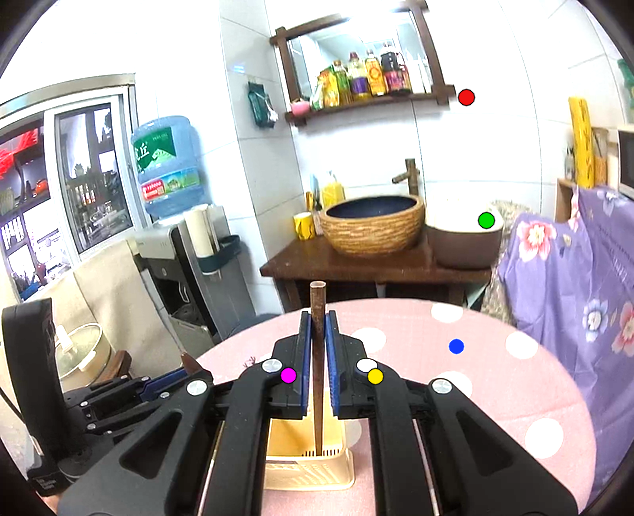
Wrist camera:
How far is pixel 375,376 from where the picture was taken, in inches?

2.8

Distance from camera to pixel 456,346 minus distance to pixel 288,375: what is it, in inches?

11.8

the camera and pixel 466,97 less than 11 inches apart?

no

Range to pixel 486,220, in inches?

20.2

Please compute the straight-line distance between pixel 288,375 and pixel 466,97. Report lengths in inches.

44.7

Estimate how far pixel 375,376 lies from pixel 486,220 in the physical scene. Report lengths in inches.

24.5

